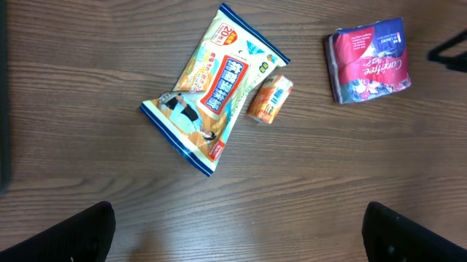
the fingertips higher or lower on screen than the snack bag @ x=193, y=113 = Lower
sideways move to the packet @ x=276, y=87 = Right 6 centimetres
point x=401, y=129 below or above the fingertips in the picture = Above
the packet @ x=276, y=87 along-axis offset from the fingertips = 28 centimetres
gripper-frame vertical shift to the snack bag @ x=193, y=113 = Down 5 centimetres
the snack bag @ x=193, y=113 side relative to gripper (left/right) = Left
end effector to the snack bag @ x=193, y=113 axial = 24 centimetres
